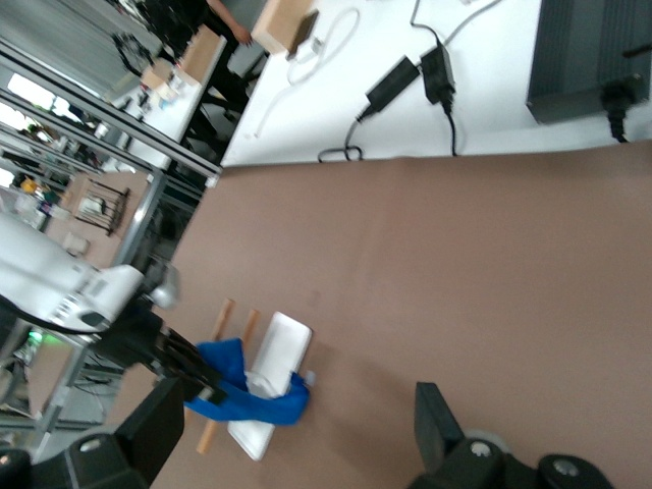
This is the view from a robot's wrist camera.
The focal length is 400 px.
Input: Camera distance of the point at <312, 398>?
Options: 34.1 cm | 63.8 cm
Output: 63.8 cm
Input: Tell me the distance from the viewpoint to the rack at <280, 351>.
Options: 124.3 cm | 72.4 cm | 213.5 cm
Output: 72.4 cm
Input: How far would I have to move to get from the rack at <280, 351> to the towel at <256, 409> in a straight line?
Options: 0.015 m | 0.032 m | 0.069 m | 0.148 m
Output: 0.148 m
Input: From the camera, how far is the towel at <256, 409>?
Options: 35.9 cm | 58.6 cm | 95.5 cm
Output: 58.6 cm
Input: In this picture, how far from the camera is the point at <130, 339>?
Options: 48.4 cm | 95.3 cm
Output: 48.4 cm
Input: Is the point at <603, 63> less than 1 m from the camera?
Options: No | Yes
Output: Yes
